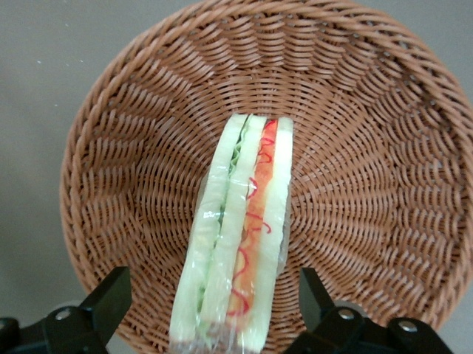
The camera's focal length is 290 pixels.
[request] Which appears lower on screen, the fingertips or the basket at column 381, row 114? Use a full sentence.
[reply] In the frame, the fingertips appear lower than the basket at column 381, row 114.
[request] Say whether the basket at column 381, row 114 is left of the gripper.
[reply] No
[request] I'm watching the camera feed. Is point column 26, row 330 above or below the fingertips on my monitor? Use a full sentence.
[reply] Point column 26, row 330 appears below the fingertips in the frame.
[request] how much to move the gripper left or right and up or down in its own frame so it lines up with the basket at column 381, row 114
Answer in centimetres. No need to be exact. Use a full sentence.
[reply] The sideways and vertical offset from the gripper's axis to the basket at column 381, row 114 is 12 cm right and 9 cm up.
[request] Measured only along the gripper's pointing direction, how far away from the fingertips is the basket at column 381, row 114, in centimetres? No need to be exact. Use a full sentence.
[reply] The basket at column 381, row 114 lies ahead of the gripper tips, along the gripper axis, by 7 cm.
